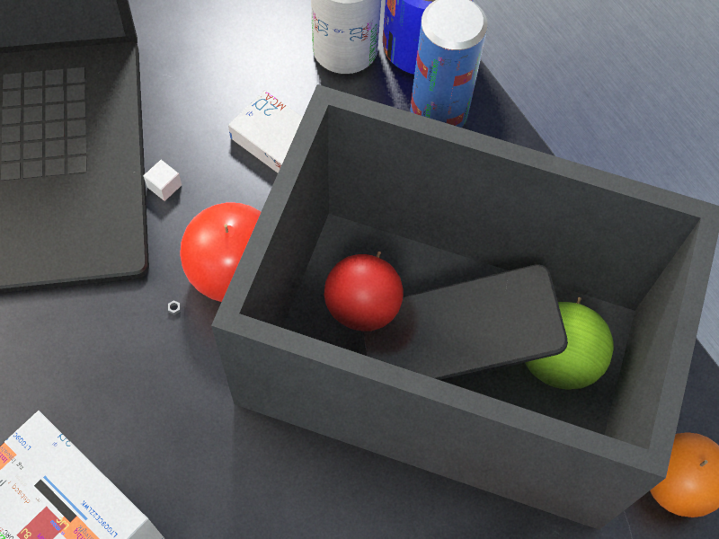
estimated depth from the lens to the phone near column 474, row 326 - 77.5 centimeters
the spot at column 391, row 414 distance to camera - 69.5 centimeters
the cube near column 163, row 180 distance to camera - 87.0 centimeters
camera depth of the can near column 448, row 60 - 81.6 centimeters
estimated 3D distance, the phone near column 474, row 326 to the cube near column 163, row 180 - 29.8 centimeters
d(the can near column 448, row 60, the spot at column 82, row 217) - 33.5 centimeters
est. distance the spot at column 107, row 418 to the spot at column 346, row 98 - 31.5 centimeters
